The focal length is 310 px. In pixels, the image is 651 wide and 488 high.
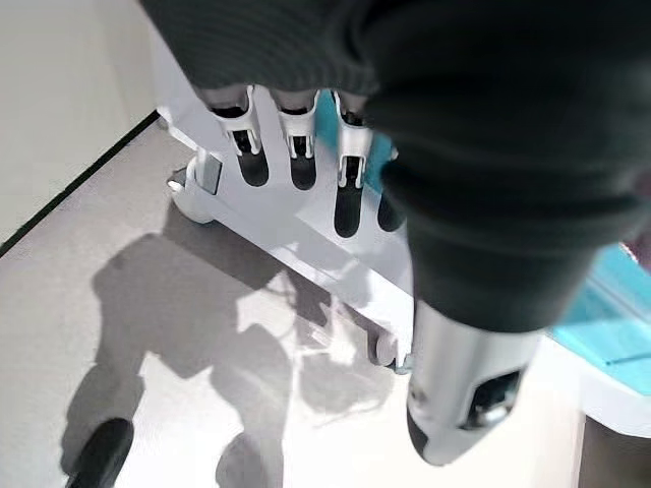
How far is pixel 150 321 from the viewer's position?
60.8 cm

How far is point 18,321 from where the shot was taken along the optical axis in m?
0.53

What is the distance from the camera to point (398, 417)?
79.2 cm

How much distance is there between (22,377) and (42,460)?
0.444 ft

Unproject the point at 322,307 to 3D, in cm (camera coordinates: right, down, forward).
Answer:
(0.7, 9.4, 75.1)

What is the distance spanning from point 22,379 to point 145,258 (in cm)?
26.7

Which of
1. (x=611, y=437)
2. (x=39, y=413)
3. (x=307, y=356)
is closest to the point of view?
(x=39, y=413)

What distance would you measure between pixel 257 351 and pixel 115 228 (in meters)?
0.37

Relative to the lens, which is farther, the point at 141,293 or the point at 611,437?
the point at 611,437

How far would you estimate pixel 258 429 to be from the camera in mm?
656

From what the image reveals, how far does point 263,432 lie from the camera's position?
0.66 meters

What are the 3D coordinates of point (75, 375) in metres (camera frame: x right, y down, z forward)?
(-0.420, 0.185, 0.550)

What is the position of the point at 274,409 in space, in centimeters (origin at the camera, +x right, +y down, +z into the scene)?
(-9.8, 30.1, 67.4)

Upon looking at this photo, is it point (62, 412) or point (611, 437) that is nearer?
point (62, 412)

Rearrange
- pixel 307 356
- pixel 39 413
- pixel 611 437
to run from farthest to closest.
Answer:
pixel 611 437 → pixel 307 356 → pixel 39 413

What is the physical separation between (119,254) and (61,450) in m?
0.34

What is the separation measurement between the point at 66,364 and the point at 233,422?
312mm

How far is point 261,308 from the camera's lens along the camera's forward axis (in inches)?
27.29

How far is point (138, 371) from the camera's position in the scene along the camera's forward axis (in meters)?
0.59

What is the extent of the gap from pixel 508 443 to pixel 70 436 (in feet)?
3.46

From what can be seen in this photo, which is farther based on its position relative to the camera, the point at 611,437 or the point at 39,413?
the point at 611,437

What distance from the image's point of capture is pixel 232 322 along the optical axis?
66.5cm

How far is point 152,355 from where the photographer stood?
601 millimetres
